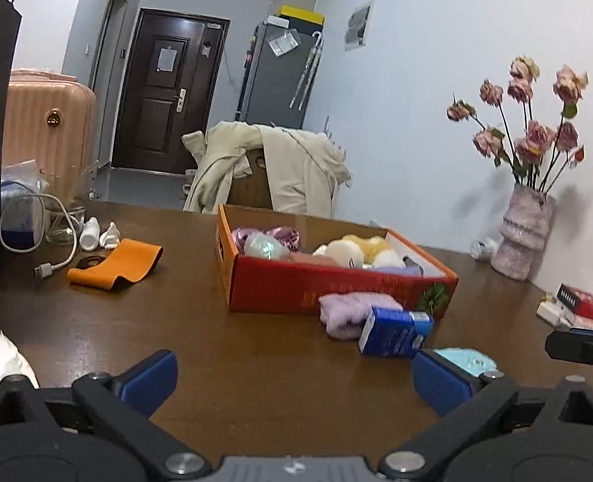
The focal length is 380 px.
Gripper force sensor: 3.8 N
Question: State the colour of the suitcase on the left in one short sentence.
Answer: The suitcase is a peachy pink.

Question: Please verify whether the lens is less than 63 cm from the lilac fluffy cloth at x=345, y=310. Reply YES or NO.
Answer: YES

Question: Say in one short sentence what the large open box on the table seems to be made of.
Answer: The box seems to be made of cardboard.

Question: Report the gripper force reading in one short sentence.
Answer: The gripper force reading is 3.8 N.

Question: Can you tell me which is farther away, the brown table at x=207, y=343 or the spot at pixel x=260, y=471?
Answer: the brown table at x=207, y=343

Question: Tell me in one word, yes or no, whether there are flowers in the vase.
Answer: Yes

